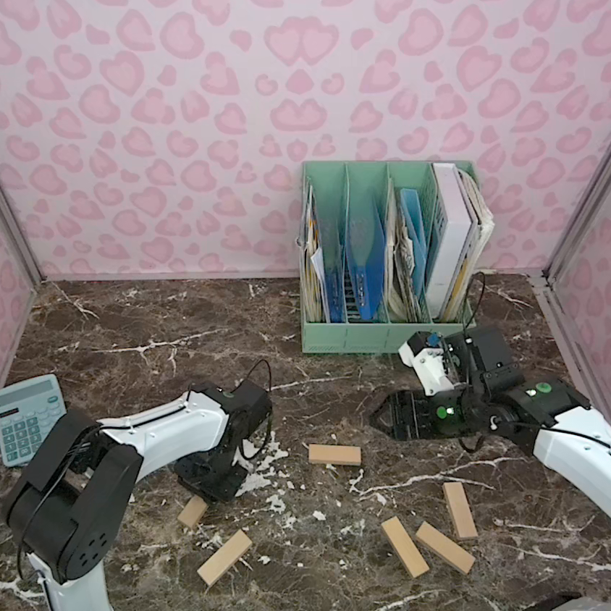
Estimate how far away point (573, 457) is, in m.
0.522
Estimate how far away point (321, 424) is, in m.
0.997
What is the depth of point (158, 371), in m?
1.076
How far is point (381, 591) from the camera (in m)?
0.814
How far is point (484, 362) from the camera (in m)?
0.628
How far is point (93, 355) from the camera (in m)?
1.106
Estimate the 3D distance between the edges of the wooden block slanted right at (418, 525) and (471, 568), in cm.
9.6
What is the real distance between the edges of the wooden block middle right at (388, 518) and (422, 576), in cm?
9.4
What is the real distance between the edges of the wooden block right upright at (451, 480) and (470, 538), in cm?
9.3
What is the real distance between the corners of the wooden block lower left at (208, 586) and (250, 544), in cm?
8.6
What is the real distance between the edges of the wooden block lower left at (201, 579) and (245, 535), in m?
0.091
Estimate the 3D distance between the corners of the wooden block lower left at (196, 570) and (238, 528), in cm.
8.7
